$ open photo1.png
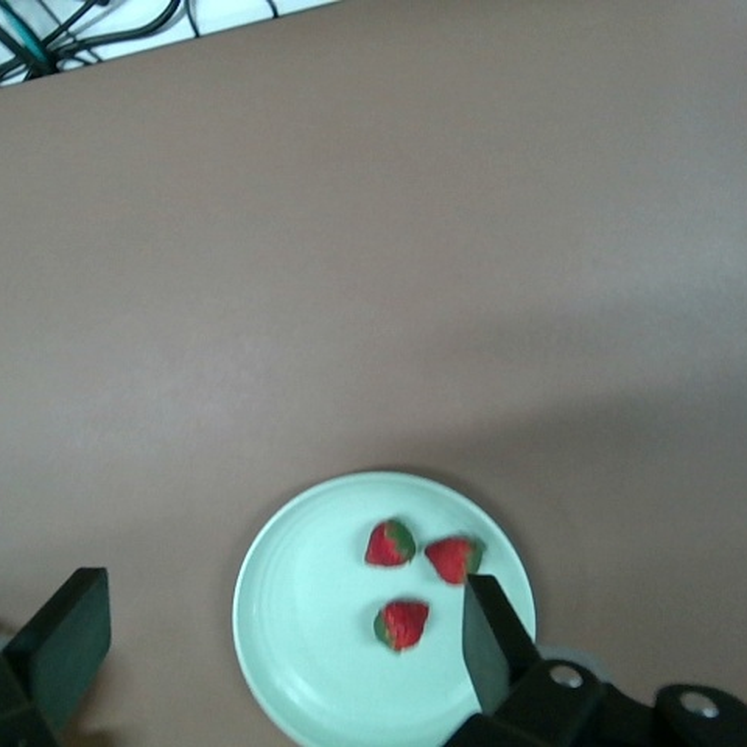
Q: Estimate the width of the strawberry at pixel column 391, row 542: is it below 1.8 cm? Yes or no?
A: No
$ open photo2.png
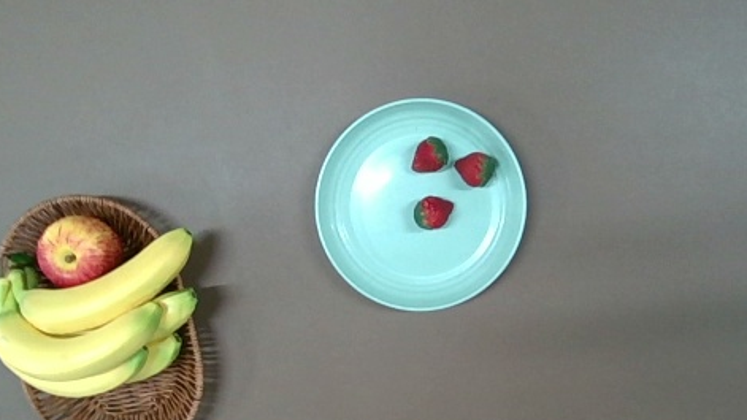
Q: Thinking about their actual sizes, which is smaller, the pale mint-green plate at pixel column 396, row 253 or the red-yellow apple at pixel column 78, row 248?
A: The red-yellow apple
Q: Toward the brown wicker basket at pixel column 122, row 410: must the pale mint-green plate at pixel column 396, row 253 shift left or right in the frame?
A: Left
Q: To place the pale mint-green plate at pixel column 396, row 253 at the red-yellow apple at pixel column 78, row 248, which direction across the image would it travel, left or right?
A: Left
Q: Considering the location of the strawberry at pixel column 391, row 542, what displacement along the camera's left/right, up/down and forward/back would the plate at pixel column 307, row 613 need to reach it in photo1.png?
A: Right by 6 cm, then up by 6 cm, then back by 4 cm
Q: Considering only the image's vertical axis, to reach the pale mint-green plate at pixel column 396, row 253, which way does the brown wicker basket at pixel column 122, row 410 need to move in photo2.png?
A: Up
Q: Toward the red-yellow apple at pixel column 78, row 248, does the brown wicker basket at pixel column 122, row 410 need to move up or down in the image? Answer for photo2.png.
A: Up
